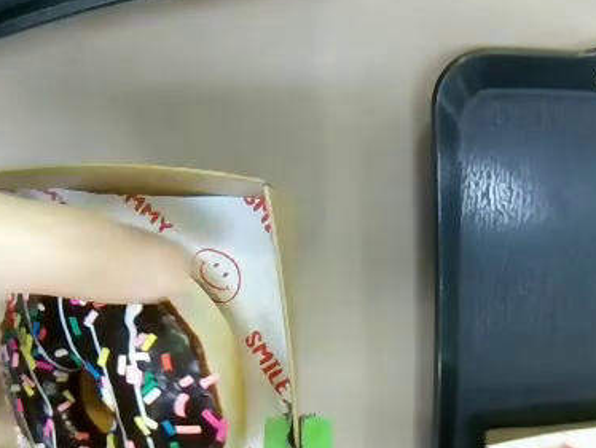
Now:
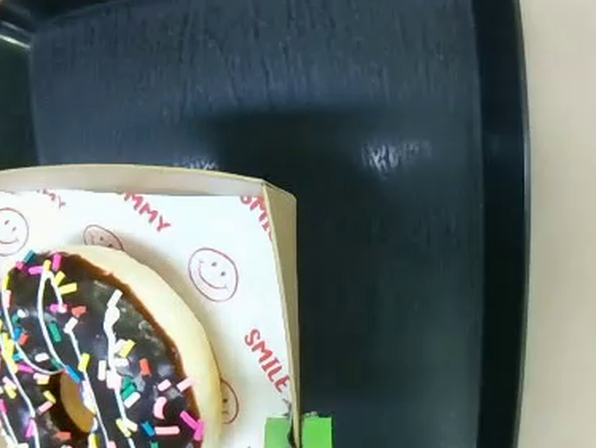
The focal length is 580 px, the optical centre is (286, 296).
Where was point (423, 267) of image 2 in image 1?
out of view
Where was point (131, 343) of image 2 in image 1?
moved
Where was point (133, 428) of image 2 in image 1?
moved
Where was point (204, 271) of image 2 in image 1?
moved
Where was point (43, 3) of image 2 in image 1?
[495, 77]
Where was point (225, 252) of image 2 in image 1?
moved
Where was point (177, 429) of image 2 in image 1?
moved
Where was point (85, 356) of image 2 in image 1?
moved
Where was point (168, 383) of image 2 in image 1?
moved
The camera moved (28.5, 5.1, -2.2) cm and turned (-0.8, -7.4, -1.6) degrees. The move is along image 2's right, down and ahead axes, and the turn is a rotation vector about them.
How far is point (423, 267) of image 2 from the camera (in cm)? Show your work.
In image 1: out of view, so can't triangulate
Depth by eye ~ 29.0 cm
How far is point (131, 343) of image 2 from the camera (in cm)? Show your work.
In image 1: it moved, so can't triangulate
Depth by eye ~ 14.2 cm
